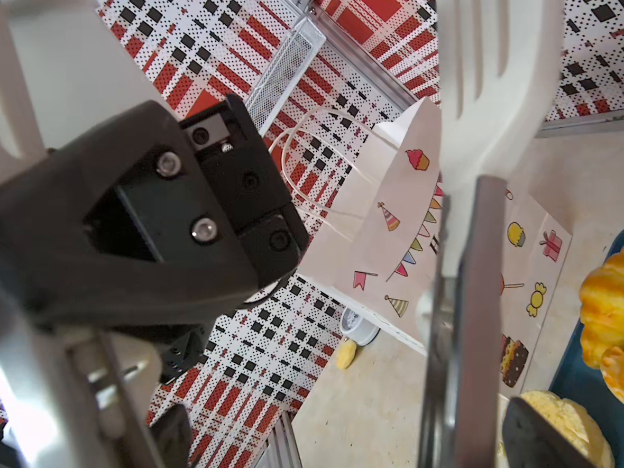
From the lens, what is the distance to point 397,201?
1.131 ft

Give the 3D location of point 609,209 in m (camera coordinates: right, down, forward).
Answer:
(0.368, -0.028, 0.406)

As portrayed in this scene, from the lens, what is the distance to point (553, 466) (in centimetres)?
6.6

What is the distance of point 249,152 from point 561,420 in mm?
346

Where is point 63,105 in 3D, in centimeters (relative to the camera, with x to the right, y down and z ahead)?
(-8.2, -4.0, 12.5)

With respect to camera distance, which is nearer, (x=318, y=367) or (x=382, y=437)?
(x=382, y=437)

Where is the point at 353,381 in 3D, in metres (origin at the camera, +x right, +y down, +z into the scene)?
(0.085, 0.266, 0.692)

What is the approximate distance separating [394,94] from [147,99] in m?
0.76

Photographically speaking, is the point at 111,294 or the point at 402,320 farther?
the point at 402,320

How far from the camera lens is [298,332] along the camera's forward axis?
2.808 ft

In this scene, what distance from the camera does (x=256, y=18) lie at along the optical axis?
0.73 metres

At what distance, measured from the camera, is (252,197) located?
134 millimetres

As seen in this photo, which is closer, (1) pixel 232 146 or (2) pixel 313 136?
(1) pixel 232 146

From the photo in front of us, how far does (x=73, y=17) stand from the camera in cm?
12.4

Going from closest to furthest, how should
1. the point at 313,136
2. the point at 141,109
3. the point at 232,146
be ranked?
1. the point at 141,109
2. the point at 232,146
3. the point at 313,136

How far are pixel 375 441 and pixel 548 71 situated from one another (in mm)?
606

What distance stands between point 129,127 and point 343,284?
25.1 cm

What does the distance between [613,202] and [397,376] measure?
0.39 metres

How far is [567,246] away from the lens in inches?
16.85

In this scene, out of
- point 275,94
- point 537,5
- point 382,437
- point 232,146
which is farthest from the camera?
point 275,94

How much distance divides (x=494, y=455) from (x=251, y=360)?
2.725ft

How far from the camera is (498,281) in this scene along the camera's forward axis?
66mm

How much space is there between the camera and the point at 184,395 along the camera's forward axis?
2.683 ft
